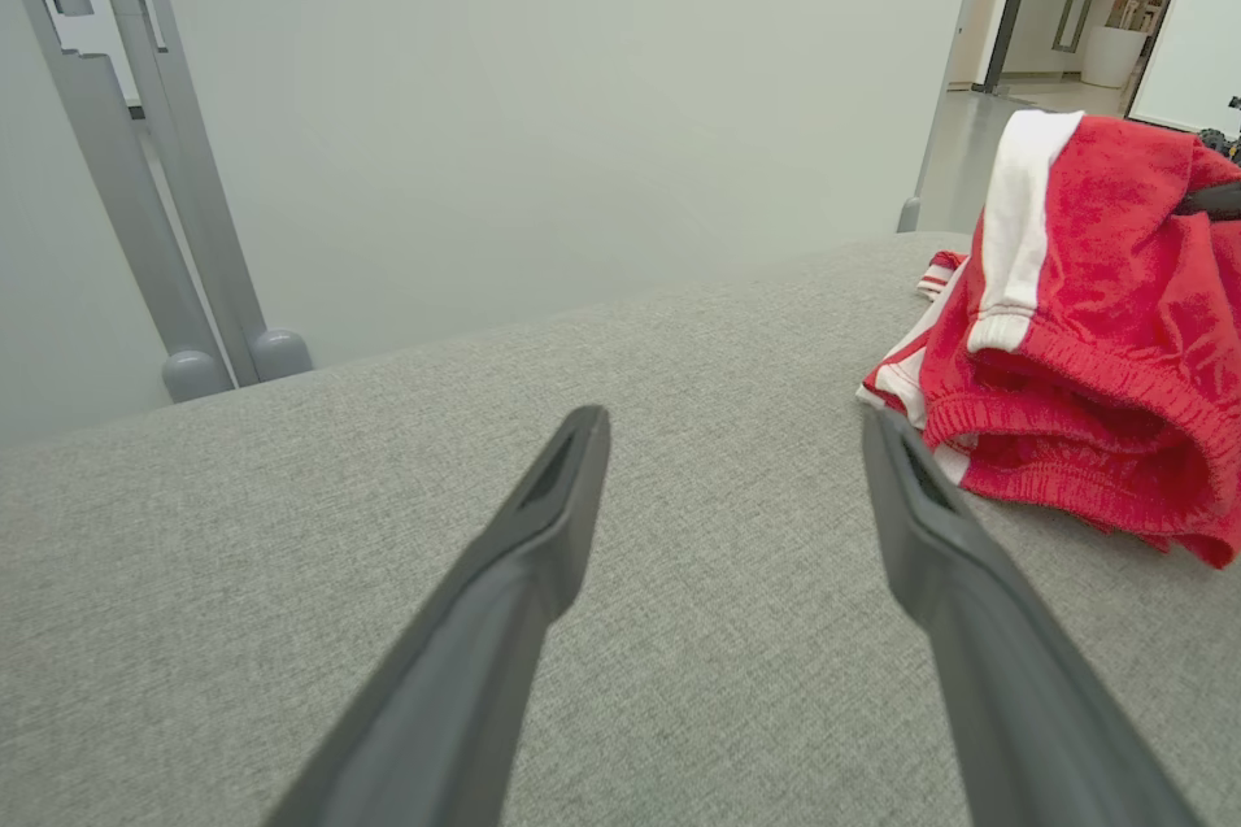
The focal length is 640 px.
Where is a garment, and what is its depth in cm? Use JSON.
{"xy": [1094, 374], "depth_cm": 21.4}
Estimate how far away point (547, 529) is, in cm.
7.9
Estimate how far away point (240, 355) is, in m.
0.552
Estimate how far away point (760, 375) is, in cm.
31.2
